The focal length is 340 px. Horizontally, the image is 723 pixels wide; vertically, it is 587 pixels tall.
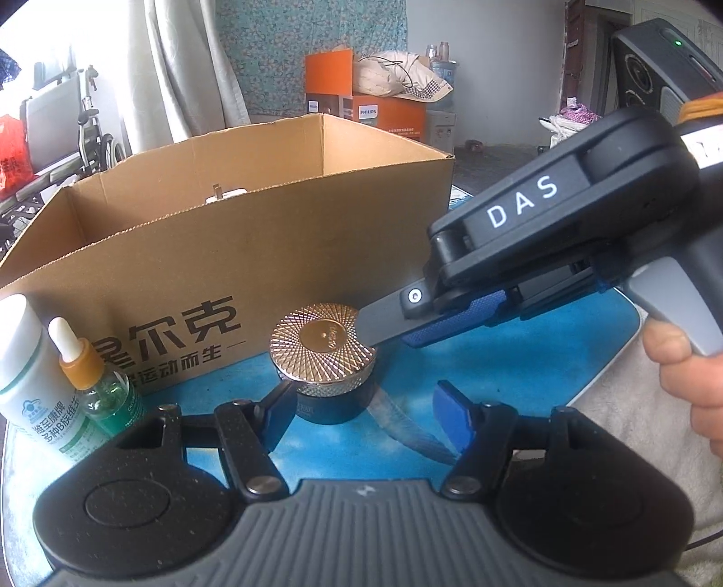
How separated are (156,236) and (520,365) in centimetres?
24.0

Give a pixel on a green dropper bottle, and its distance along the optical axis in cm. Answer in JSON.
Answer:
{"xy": [96, 384], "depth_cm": 12.1}

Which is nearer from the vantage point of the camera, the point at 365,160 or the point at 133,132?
the point at 365,160

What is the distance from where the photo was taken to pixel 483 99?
7.972 ft

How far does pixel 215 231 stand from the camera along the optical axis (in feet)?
0.515

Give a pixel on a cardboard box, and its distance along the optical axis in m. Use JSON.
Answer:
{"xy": [253, 253], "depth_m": 0.176}

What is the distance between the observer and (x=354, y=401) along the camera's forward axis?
0.594ft

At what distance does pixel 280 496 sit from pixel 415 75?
1.777 m

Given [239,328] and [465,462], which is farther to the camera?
[239,328]

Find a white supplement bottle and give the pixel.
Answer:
(31, 375)

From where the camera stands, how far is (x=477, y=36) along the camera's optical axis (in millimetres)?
2017

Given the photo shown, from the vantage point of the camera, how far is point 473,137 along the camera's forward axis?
2636 millimetres

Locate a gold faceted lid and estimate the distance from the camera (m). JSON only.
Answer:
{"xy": [322, 346], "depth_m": 0.169}

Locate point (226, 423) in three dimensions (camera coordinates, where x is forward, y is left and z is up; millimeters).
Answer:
(86, 39, -32)

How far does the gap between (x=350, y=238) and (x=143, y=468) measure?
17.3 centimetres

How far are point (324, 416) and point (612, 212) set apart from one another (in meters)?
0.165

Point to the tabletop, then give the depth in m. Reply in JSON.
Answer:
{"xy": [533, 375], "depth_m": 0.214}

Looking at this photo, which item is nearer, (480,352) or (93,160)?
(480,352)

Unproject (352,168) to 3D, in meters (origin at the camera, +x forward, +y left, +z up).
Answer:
(0.334, 0.012, 0.147)

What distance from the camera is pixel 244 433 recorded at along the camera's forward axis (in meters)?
0.081

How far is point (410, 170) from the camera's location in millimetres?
195

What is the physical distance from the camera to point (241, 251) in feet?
0.563
